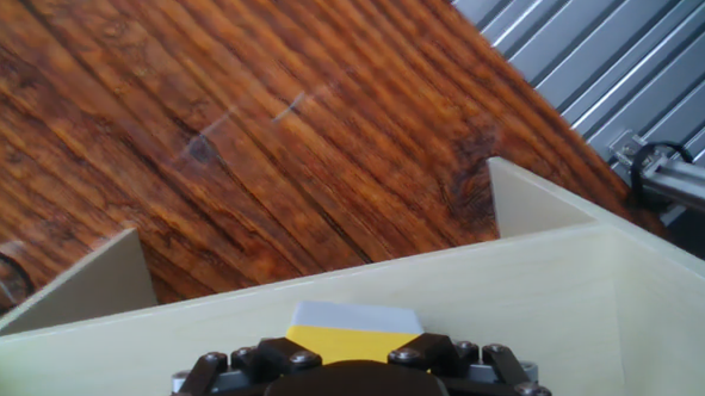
Input: whether the surface at (79, 340) is farther from the viewer than the surface at (260, 134)
Return a boolean.
Output: false
Input: Where along the depth axis is the surface at (548, 87), counting from the camera? Answer in mm.
Output: Looks like 551 mm.
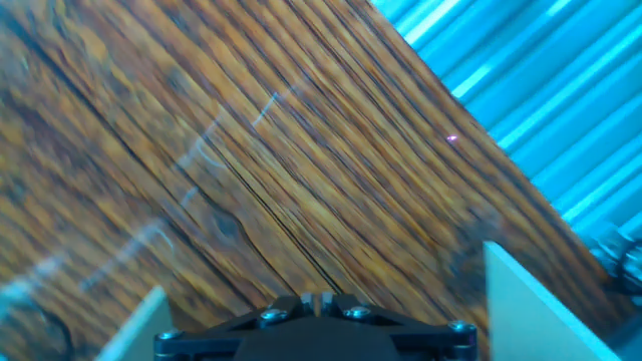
Input: Where along the depth axis is the surface at (370, 76), counting from the camera? Answer in mm.
Output: Looks like 488 mm.
